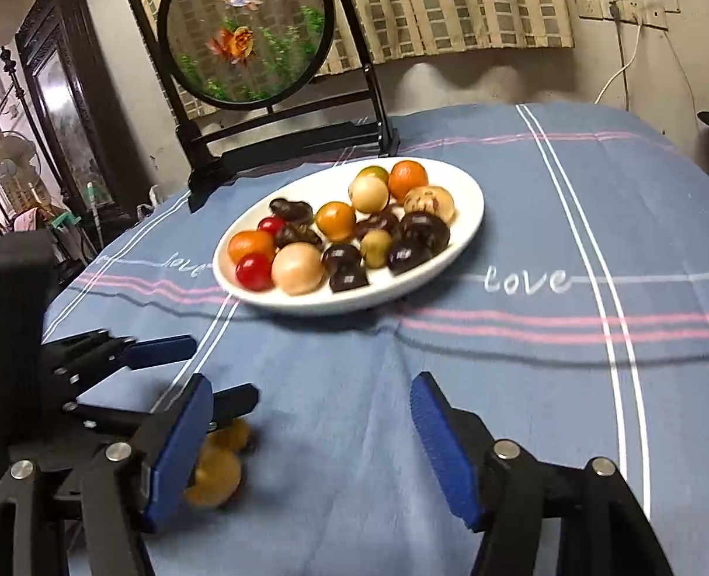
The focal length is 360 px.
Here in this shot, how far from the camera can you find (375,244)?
0.278 metres

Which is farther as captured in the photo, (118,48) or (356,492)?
(118,48)

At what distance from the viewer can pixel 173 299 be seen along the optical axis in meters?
0.345

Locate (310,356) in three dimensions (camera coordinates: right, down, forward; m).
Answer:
(-0.029, 0.047, 0.242)

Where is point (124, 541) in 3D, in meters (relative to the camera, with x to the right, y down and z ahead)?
(-0.039, 0.046, 0.041)

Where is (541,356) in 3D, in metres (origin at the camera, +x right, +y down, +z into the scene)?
(0.111, 0.039, 0.189)

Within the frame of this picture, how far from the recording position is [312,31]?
41.7 cm

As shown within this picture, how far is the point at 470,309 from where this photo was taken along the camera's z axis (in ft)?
0.778

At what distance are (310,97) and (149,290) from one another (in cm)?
99.6

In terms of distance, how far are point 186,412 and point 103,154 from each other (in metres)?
1.703

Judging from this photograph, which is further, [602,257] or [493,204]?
[493,204]

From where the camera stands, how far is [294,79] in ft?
1.547

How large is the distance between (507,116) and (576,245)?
35.0 cm

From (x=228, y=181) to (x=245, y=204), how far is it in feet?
0.492

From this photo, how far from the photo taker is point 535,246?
0.861 feet

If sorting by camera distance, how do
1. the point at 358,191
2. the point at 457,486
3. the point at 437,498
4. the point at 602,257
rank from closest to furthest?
the point at 457,486, the point at 437,498, the point at 602,257, the point at 358,191

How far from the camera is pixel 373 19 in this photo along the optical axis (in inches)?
31.80

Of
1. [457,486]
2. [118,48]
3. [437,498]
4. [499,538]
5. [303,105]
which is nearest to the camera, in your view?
[499,538]

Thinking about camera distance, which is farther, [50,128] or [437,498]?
[50,128]

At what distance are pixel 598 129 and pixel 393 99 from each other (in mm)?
797

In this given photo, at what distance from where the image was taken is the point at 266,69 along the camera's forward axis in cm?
46.5

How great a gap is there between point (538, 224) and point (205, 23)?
21.53 inches

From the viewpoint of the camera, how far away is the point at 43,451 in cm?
8.6
